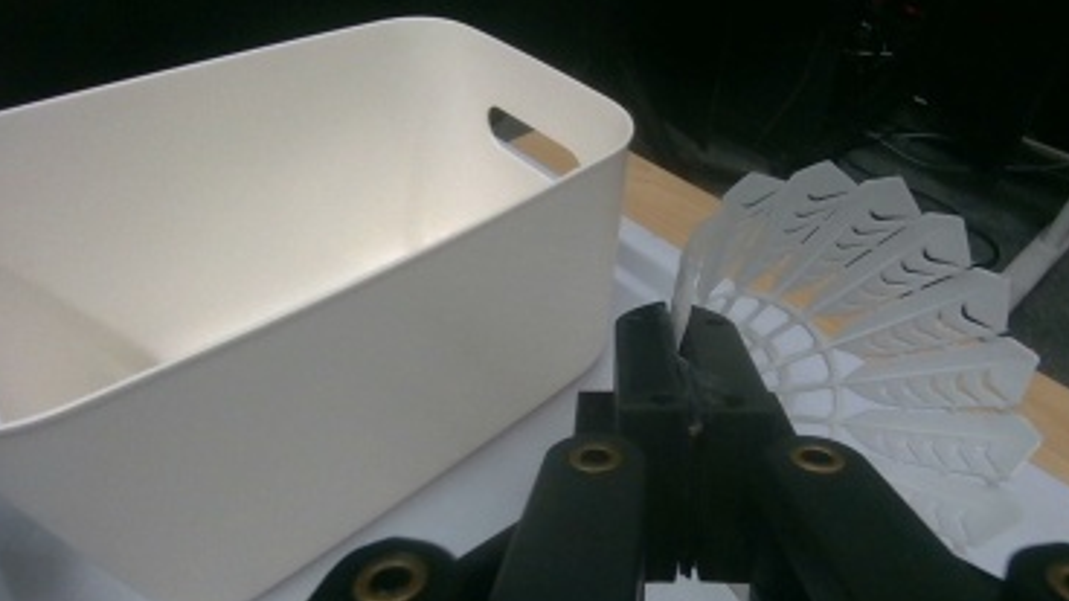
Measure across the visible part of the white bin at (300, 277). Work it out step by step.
Actual size ≈ 25.0 cm
Edge pixels: (310, 39), (310, 558)
Size in pixels = 558 - 39 = 519 px
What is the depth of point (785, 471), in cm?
6.8
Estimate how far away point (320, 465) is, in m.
0.24
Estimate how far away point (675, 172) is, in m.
1.52
